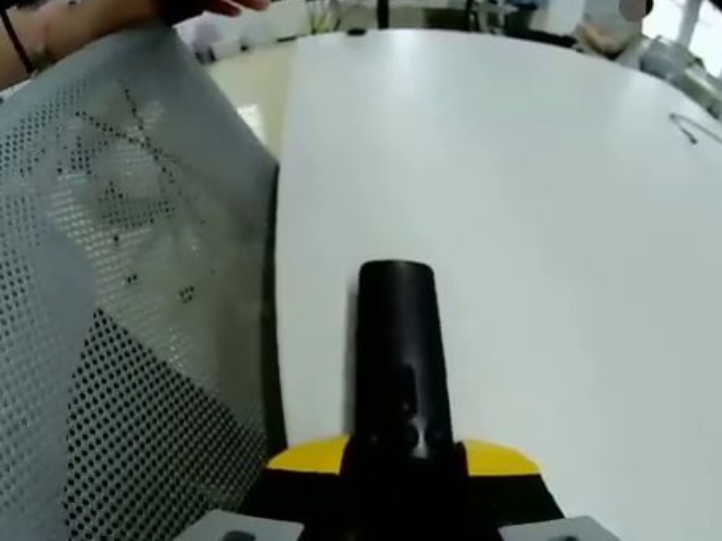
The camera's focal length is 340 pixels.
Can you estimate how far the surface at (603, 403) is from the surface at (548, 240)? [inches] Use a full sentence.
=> Taking depth into account, the surface at (548, 240) and the surface at (603, 403) are 4.2in apart.
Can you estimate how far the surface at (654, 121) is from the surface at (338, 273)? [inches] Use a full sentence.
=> Taking depth into account, the surface at (338, 273) and the surface at (654, 121) are 22.1in apart.
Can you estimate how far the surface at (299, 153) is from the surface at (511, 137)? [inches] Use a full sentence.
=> Taking depth into account, the surface at (511, 137) and the surface at (299, 153) are 7.5in apart.
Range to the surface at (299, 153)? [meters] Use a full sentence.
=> Seen from the camera, the surface at (299, 153) lies at a depth of 0.257m.
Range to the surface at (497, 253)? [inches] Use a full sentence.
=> Looking through the camera, the surface at (497, 253) is about 7.2in away.
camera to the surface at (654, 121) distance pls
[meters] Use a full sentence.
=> The surface at (654, 121) is at a depth of 0.344m.
